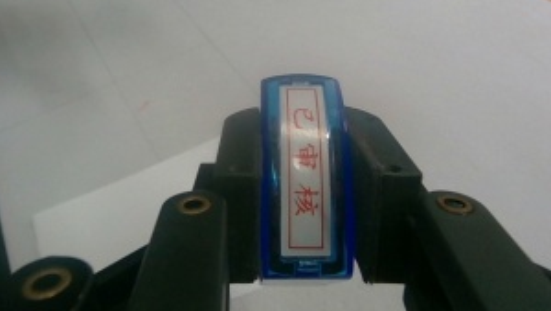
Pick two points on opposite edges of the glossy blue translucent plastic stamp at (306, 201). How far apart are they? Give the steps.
Physical size: about 4.6 cm
Endpoints: (306, 76), (306, 278)
Size in the image = 278 - 76 = 202 px
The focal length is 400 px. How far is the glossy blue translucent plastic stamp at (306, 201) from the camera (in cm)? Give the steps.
Depth = focal length * physical size / size in the image = 400 * 4.6 / 202 = 9.1 cm
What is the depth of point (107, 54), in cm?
36.3
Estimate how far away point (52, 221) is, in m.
0.260
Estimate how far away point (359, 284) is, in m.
0.227
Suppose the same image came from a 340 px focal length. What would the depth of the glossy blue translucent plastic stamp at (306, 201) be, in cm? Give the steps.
Depth = focal length * physical size / size in the image = 340 * 4.6 / 202 = 7.7 cm
